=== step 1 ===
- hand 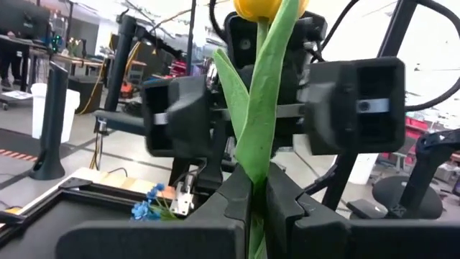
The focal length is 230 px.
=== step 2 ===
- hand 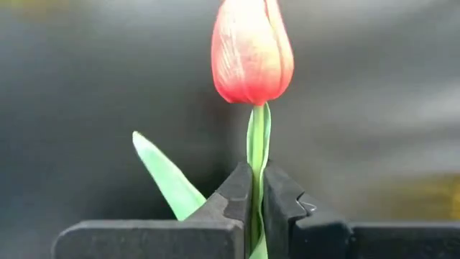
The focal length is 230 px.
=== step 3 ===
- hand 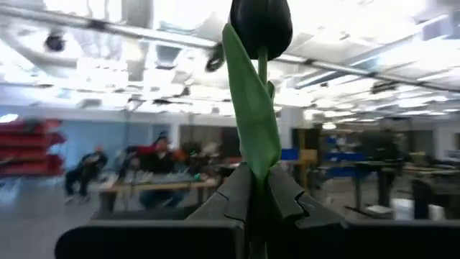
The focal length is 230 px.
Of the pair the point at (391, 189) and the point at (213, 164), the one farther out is the point at (391, 189).
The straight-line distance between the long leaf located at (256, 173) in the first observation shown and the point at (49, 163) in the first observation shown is 2.559 meters.
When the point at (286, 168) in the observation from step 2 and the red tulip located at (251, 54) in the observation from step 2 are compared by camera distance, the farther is the point at (286, 168) in the observation from step 2.
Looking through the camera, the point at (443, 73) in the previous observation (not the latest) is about 0.179 meters away.
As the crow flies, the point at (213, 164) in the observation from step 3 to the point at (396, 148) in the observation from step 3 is 3.077 meters.
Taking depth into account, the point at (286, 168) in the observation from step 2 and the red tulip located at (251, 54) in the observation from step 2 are 0.077 meters apart.
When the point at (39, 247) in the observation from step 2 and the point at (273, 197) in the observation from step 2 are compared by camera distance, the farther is the point at (39, 247) in the observation from step 2.
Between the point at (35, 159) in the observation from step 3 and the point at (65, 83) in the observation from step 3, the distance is 1.518 meters.
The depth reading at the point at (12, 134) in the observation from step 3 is 4.272 meters.
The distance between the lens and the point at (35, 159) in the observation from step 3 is 4.305 meters.
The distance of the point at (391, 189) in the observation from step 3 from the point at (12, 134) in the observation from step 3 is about 6.840 meters.
